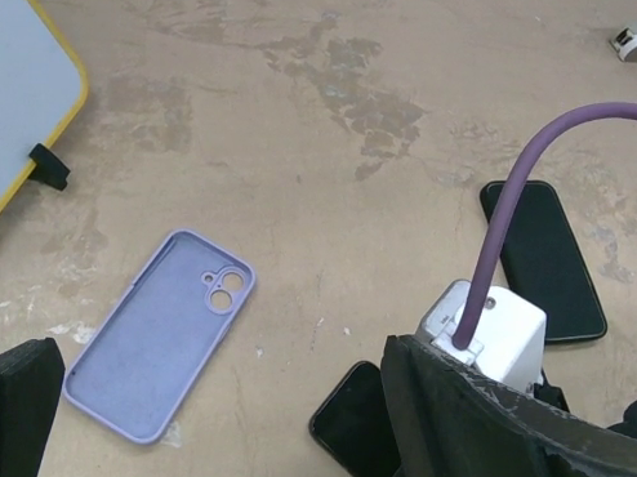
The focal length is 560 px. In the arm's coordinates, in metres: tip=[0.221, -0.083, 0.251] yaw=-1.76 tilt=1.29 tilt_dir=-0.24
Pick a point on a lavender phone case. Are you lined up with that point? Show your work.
Lavender phone case: at (137, 368)
Where the gripper would land, going straight down: (174, 453)
Offset right in the image ≈ -0.029 m
Offset up in the image ≈ 0.054 m
Image right, in the arm's axes = (cos(yaw), sin(yaw)) = (cos(-1.76), sin(-1.76)) = (-0.188, -0.982)
Image up, in the arm's axes = (-sin(yaw), cos(yaw)) = (0.982, -0.188)
Move = offset right × image right + offset up × image up = -0.029 × (-0.188, -0.982) + 0.054 × (0.982, -0.188) = (0.058, 0.018) m
New position = tip + move = (0.221, -0.083) + (0.058, 0.018) = (0.279, -0.065) m
Distance to move = √(0.058² + 0.018²) = 0.061 m
Lined up (within 0.02 m)? 0.061 ≥ 0.02, so no
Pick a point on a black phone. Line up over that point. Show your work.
Black phone: at (543, 262)
Where the gripper would land, going straight down: (174, 453)
Offset right in the image ≈ 0.302 m
Offset up in the image ≈ 0.160 m
Image right, in the arm's axes = (cos(yaw), sin(yaw)) = (cos(-1.76), sin(-1.76)) = (-0.188, -0.982)
Image up, in the arm's axes = (-sin(yaw), cos(yaw)) = (0.982, -0.188)
Move = offset right × image right + offset up × image up = 0.302 × (-0.188, -0.982) + 0.160 × (0.982, -0.188) = (0.100, -0.327) m
New position = tip + move = (0.221, -0.083) + (0.100, -0.327) = (0.321, -0.410) m
Distance to move = √(0.100² + (-0.327)²) = 0.342 m
Already lined up (within 0.02 m)? 0.342 ≥ 0.02, so no
